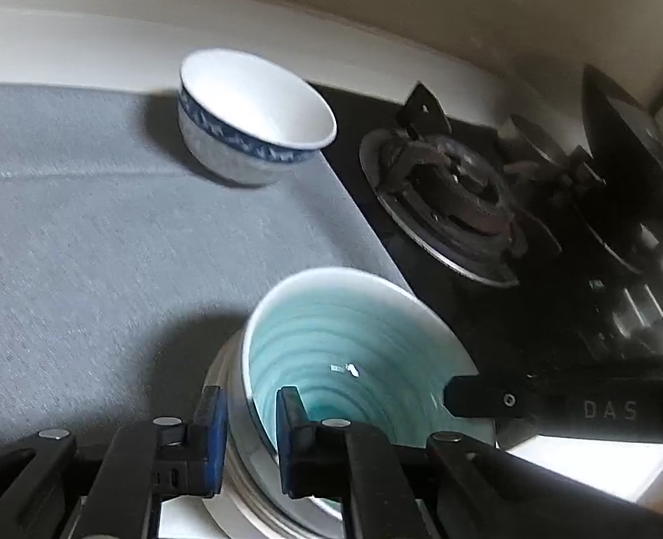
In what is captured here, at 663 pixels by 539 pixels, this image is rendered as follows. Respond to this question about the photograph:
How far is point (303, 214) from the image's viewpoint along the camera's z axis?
1.219ft

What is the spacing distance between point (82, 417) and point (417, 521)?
0.18 meters

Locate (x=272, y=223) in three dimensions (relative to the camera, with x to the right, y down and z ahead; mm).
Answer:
(-40, -31, 350)

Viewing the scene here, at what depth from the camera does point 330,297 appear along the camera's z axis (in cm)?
21.7

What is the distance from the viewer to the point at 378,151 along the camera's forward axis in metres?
0.49

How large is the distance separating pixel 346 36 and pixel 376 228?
0.31m

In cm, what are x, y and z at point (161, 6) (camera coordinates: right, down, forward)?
(-16.4, -26.7, 45.7)

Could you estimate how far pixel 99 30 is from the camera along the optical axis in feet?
1.38

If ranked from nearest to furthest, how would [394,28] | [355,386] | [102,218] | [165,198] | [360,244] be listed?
[355,386] → [102,218] → [165,198] → [360,244] → [394,28]

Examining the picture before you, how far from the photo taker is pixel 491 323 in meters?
0.40

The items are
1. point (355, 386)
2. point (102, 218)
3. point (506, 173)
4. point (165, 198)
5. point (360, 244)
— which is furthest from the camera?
point (506, 173)

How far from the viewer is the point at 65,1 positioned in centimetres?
40.2

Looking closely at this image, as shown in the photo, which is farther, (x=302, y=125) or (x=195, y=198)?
(x=302, y=125)

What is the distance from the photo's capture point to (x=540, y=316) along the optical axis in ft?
1.48

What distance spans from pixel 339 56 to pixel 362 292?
471 mm

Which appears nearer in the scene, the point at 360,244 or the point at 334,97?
the point at 360,244

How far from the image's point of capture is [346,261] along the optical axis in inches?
13.91

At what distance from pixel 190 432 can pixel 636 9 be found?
41.50 inches

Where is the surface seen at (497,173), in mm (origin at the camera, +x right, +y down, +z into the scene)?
(173, -98, 513)

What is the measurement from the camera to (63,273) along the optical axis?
0.802 ft

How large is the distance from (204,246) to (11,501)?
0.25 meters

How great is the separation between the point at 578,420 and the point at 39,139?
33.1cm
